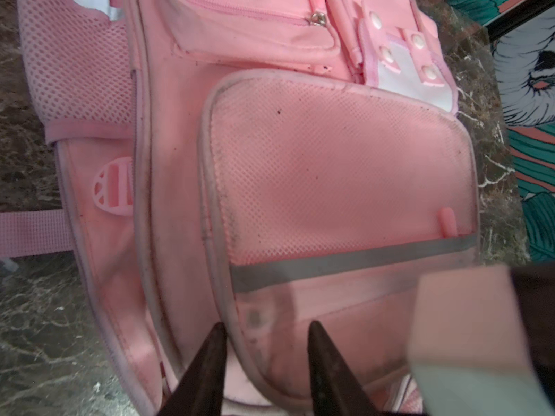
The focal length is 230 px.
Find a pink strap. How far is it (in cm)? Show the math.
Pixel: (4, 234)
Opposite edges: (0, 213), (6, 257)
Span in pixels = sqrt((6 - 0)^2 + (257 - 213)^2) = 44 px
Actual span ≈ 2.5 cm
Depth = focal length * actual span / span in pixels = 230 * 2.5 / 44 = 13.1 cm
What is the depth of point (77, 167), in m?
0.136
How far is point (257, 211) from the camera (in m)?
0.109
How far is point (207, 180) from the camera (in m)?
0.102
